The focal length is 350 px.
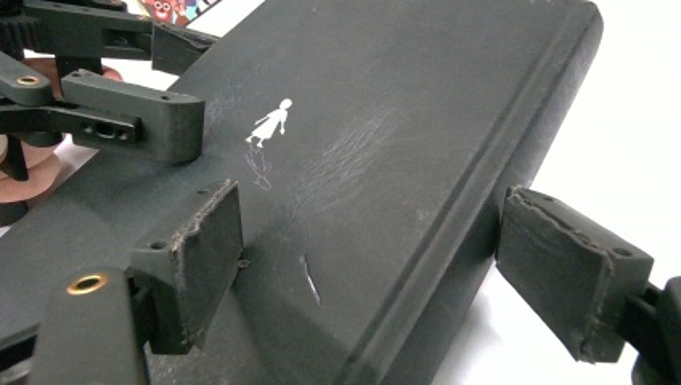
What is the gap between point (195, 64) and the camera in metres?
0.179

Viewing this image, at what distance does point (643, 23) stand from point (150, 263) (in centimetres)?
24.1

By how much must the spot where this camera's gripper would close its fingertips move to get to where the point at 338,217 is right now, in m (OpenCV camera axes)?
(-0.009, 0.000, -0.016)

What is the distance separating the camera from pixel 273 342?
8.4cm

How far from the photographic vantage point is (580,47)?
11.6 cm

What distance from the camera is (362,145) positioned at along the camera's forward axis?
110 mm

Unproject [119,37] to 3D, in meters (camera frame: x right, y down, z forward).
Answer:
(-0.117, -0.083, 0.185)

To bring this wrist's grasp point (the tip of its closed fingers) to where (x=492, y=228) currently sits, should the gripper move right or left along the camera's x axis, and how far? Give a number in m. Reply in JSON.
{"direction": "right", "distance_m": 0.032}

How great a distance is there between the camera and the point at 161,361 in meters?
0.088

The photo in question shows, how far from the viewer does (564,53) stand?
0.111 meters

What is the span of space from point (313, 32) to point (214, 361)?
0.145 m

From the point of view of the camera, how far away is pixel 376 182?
0.323ft

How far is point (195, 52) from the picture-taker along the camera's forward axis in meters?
0.193

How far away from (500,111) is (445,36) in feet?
0.167

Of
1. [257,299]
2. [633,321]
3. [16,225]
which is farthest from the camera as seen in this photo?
[16,225]

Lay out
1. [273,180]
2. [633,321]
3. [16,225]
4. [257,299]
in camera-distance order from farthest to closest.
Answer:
[16,225], [273,180], [257,299], [633,321]

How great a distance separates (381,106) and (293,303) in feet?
0.233

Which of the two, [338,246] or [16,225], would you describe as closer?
[338,246]

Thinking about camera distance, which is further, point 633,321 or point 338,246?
point 338,246

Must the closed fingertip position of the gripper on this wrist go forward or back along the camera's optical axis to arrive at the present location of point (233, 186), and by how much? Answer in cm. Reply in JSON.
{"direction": "back", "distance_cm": 2.1}

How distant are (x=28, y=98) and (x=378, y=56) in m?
0.130

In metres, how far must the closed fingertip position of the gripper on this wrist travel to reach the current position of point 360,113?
0.035

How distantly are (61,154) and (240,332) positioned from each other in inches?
8.06

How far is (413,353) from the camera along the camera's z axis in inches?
3.17

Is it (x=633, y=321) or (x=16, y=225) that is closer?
(x=633, y=321)

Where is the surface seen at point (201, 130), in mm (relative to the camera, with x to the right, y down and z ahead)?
(-53, -24, 133)

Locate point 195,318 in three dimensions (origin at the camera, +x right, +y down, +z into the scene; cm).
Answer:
(-2.9, 2.6, 7.0)
